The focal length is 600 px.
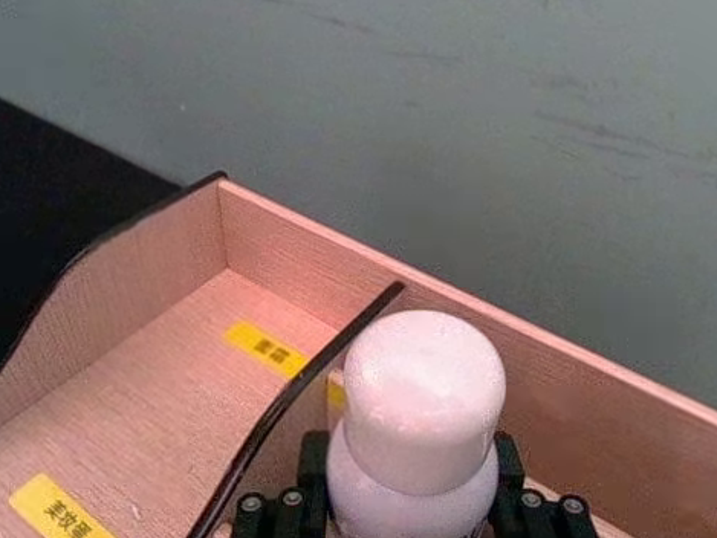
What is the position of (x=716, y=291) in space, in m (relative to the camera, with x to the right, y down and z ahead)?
(0.184, 0.011, 0.301)

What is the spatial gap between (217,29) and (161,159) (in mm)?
163

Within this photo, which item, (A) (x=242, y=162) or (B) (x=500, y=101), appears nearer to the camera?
(B) (x=500, y=101)

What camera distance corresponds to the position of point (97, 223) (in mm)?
489

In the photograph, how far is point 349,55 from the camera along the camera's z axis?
35.7 centimetres

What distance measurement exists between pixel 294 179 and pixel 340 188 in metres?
0.042

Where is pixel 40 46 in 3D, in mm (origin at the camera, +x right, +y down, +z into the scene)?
(-291, -204, 555)

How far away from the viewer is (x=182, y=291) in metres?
0.300

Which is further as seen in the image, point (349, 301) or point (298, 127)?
point (298, 127)

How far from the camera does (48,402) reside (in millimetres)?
253

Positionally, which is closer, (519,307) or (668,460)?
(668,460)

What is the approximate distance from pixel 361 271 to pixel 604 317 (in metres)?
0.173

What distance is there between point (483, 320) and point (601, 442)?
2.53 inches

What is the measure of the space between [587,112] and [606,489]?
0.575 ft

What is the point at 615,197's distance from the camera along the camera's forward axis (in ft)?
1.007

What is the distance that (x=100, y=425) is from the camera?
0.806 ft

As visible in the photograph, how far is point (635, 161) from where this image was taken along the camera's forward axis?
0.954 feet

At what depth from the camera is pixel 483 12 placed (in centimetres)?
29.6

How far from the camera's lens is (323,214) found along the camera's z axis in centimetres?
44.7

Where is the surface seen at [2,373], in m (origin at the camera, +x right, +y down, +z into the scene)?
(-0.136, 0.040, 0.234)

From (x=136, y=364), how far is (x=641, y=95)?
0.260 m

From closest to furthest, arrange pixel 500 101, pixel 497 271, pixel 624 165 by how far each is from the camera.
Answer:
pixel 624 165
pixel 500 101
pixel 497 271

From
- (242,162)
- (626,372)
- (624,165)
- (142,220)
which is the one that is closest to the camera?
(626,372)
